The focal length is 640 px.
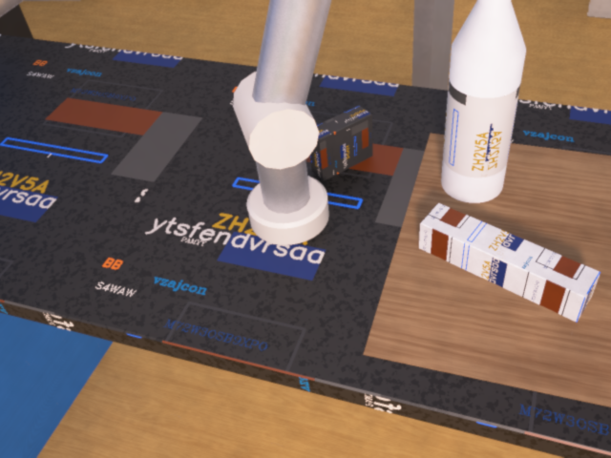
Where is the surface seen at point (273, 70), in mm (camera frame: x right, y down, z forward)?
(-30, -151, 611)

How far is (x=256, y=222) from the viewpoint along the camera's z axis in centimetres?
73.8

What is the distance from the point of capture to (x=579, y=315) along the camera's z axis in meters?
0.623

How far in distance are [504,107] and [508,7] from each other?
10.4 centimetres

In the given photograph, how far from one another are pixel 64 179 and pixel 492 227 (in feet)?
1.826

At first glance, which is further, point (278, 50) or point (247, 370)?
point (247, 370)

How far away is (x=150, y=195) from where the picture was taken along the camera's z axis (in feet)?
2.726

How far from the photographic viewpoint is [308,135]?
0.651 metres

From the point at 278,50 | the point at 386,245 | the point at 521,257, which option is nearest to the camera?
the point at 278,50

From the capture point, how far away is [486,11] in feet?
2.022

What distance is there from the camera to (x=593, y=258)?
0.688 m

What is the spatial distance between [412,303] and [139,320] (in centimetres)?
28.9

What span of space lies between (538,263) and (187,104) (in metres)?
0.573

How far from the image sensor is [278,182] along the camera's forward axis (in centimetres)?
70.1

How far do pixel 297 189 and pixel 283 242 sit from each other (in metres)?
0.067

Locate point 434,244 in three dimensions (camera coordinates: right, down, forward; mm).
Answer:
(142, 17, 699)

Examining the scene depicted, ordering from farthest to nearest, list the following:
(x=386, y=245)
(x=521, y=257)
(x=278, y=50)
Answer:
(x=386, y=245), (x=521, y=257), (x=278, y=50)

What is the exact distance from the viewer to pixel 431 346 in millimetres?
629

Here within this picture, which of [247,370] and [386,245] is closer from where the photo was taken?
[247,370]

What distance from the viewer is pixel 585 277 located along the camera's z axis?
0.620m

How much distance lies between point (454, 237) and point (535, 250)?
0.083 m

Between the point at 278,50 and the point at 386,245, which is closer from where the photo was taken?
the point at 278,50

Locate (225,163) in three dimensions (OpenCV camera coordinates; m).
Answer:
(-0.106, -0.087, 0.862)
